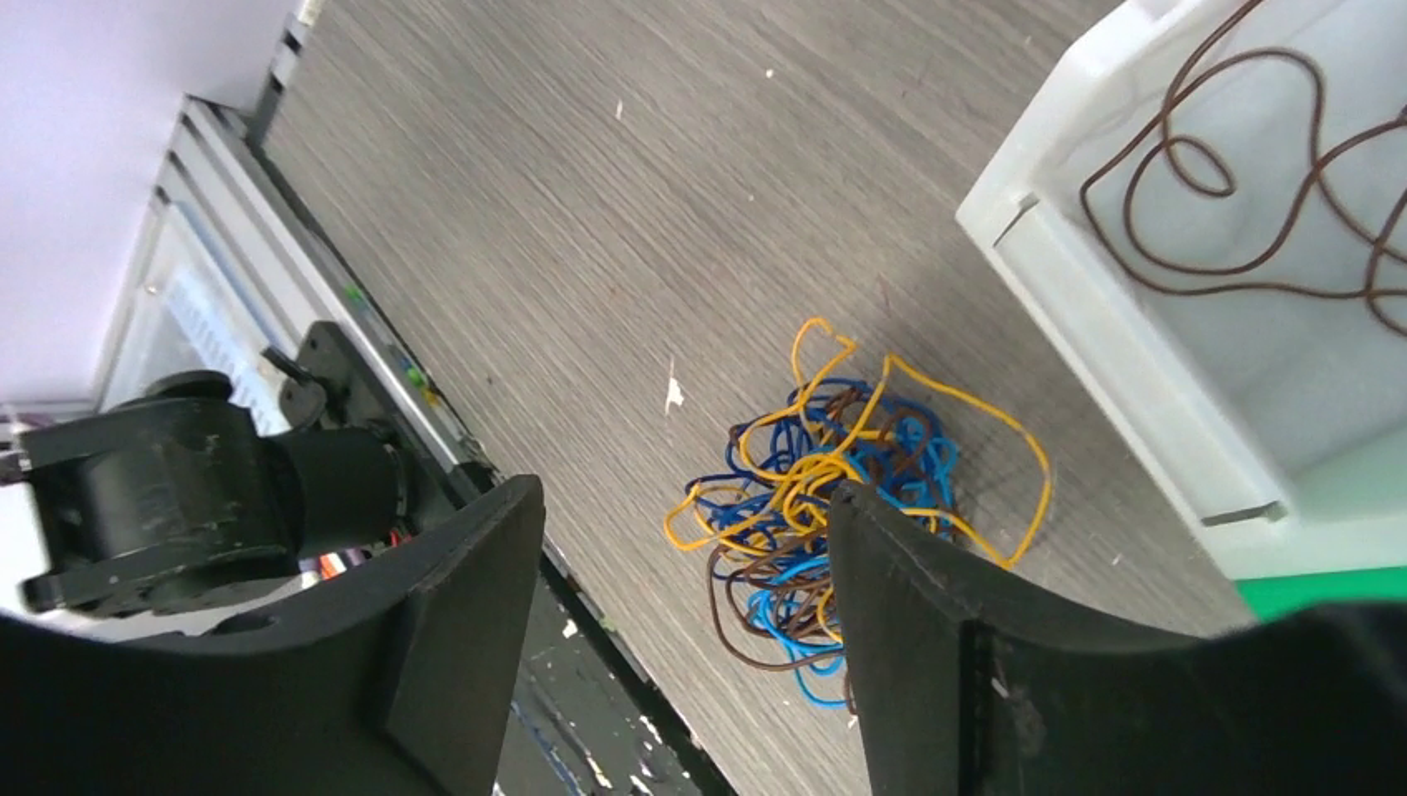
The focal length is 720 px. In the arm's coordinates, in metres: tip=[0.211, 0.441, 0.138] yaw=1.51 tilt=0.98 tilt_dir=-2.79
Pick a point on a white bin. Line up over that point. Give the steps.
White bin: pixel (1248, 382)
Spot straight below the gripper: (840, 459)
Error right in the image ≈ 0.111 m
Error up in the image ≈ 0.024 m
Image right, in the arm's axes = (cos(yaw), sin(yaw)) = (cos(1.51), sin(1.51)) = (0.061, 0.998)
Image up, in the arm's axes = (-sin(yaw), cos(yaw)) = (-0.998, 0.061)
Move = error right · image right + error up · image up = 0.111 · (0.061, 0.998) + 0.024 · (-0.998, 0.061) = (-0.017, 0.112) m
New position = tip + move = (0.211, 0.441) + (-0.017, 0.112) = (0.194, 0.553) m
Length of the move = √((-0.017)² + 0.112²) = 0.113 m
Already lined up (within 0.02 m)? 0.113 ≥ 0.02, so no
